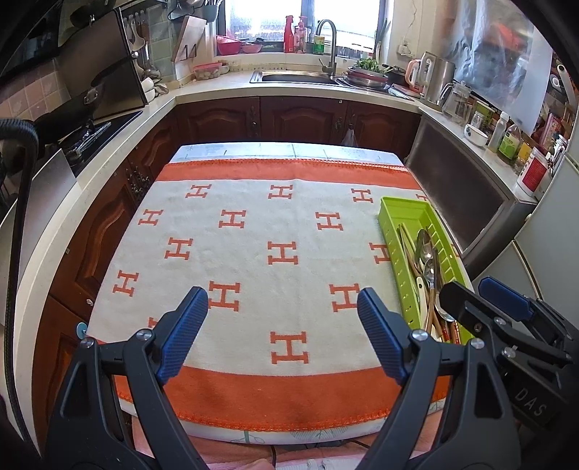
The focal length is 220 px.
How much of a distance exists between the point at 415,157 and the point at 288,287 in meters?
1.061

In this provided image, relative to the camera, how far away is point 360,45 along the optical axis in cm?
118.1

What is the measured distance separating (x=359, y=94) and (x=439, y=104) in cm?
49.4

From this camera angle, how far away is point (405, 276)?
307 mm

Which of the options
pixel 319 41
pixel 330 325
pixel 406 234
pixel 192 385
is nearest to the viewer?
pixel 192 385

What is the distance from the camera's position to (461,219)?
702 millimetres

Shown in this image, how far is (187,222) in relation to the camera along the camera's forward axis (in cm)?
40.9

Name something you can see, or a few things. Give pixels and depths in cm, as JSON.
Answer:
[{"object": "orange-and-white towel", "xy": [253, 231], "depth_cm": 39.9}]

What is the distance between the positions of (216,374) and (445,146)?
1.081 m

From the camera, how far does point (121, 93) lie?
0.636 m

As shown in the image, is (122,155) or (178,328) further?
(122,155)

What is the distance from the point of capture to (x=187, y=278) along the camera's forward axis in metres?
0.329

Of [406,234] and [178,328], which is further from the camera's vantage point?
[406,234]

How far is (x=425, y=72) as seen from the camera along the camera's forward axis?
818 millimetres

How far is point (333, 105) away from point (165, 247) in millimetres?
871

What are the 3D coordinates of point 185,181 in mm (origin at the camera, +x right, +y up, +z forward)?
(-239, 114, 498)

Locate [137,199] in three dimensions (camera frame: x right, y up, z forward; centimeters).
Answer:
(-46.4, 9.0, 59.7)

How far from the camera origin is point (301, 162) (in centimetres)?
56.5
